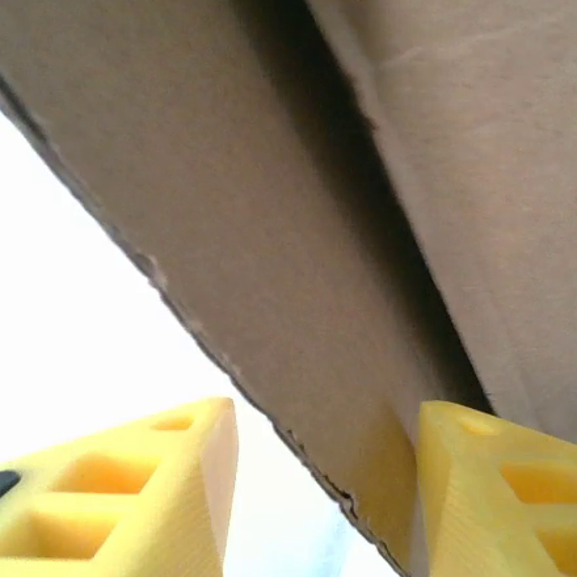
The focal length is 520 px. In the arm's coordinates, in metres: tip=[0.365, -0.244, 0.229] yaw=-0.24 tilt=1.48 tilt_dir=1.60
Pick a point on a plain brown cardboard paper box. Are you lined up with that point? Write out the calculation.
Plain brown cardboard paper box: pixel (158, 76)
Spot straight below the gripper: (373, 433)
Error right in the image: about 0.050 m, after correcting for the viewing angle (in raw pixels, the point is left of the landing spot)
Error up in the image: about 0.014 m
Image right, in the arm's axes = (cos(yaw), sin(yaw)) = (cos(-0.24), sin(-0.24)) = (0.971, -0.238)
Image up, in the arm's axes = (-sin(yaw), cos(yaw)) = (0.238, 0.971)
Move = error right * image right + error up * image up = 0.050 * (0.971, -0.238) + 0.014 * (0.238, 0.971) = (0.052, 0.002) m
Goal = tip + move = (0.365, -0.244) + (0.052, 0.002) = (0.417, -0.242) m
Distance to move = sqrt(0.052^2 + 0.002^2) = 0.052 m
Lined up (within 0.02 m)? 0.052 >= 0.02, so no
